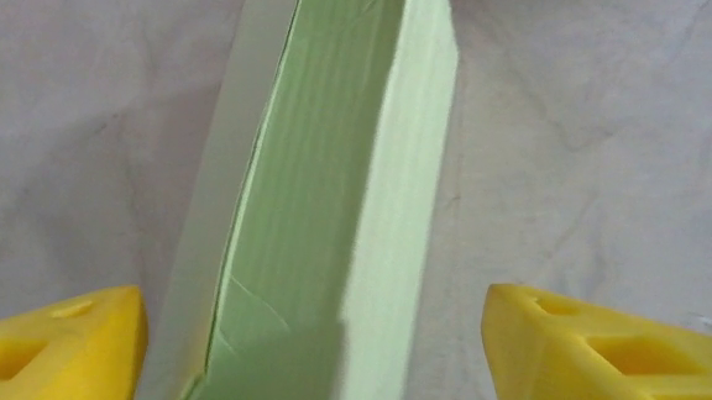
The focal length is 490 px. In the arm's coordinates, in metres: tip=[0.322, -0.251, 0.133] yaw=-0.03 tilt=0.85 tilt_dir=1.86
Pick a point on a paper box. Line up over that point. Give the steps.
Paper box: pixel (341, 142)
Where the gripper would land: (402, 307)
Error right in the picture: about 0.004 m
Error up in the picture: about 0.036 m
Picture right, in the arm's axes = (cos(yaw), sin(yaw)) = (cos(-0.03), sin(-0.03)) = (1.000, -0.030)
Picture up, in the arm's axes = (-sin(yaw), cos(yaw)) = (0.030, 1.000)
Move = error right * picture right + error up * picture up = 0.004 * (1.000, -0.030) + 0.036 * (0.030, 1.000) = (0.005, 0.036) m
Goal = tip + move = (0.322, -0.251) + (0.005, 0.036) = (0.327, -0.215) m
Distance to move = sqrt(0.005^2 + 0.036^2) = 0.036 m
Lined up to begin with (within 0.02 m)? 0.036 >= 0.02, so no
